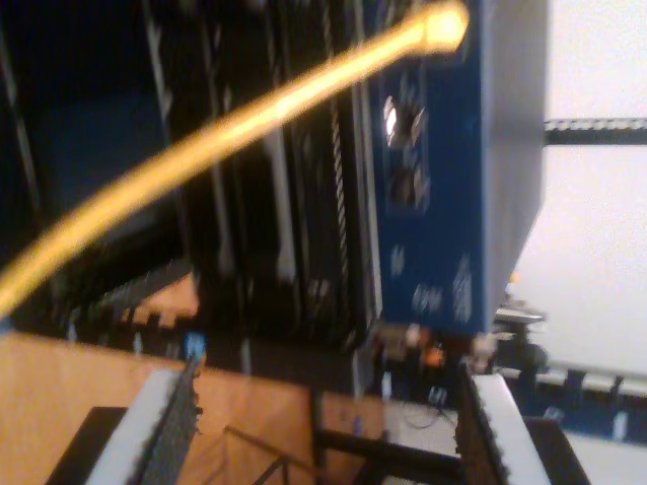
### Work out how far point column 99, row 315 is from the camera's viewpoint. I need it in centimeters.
33.6 centimeters.

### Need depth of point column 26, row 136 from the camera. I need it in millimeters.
299 millimeters.

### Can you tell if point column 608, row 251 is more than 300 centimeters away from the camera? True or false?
False.

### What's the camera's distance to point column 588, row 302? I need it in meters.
1.407 meters.

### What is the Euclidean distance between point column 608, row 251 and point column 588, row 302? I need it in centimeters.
13.4 centimeters.

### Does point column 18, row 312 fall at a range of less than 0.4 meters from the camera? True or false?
True.

